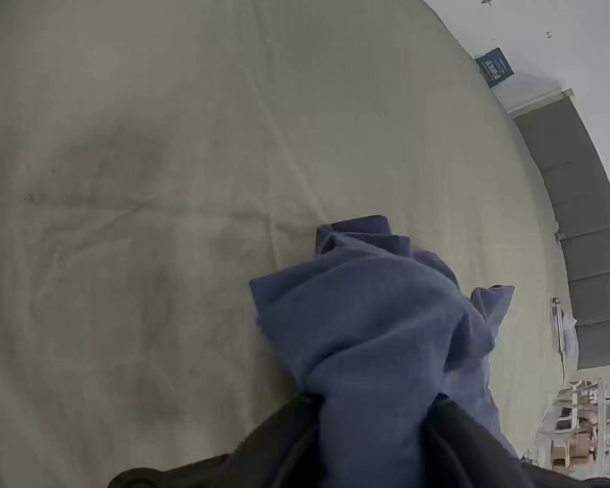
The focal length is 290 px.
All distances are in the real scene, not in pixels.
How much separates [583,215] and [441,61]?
82.1 cm

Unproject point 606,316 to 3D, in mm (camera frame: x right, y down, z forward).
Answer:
(987, 237, 577)

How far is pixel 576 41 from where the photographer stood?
59.5 centimetres

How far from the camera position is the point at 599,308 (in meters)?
0.604

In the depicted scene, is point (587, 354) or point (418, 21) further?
point (587, 354)

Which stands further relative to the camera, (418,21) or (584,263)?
(584,263)

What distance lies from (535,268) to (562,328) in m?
0.329

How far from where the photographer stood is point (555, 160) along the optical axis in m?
0.815

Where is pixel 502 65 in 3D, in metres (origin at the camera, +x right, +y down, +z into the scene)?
(0.734, -0.749, 0.836)

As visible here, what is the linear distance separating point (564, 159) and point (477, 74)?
0.507 metres

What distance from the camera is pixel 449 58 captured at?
51.0 centimetres

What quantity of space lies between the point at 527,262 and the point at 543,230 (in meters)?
0.304

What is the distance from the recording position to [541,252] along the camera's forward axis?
54.5 cm

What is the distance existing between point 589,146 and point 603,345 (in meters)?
0.778

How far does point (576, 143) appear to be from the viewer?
2.459ft

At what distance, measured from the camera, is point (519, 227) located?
460mm

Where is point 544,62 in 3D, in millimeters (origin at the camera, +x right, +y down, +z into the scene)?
(909, -788, 751)

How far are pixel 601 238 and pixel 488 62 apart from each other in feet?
2.659

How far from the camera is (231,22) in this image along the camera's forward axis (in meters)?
0.156

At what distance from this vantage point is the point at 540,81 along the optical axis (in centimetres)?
84.6
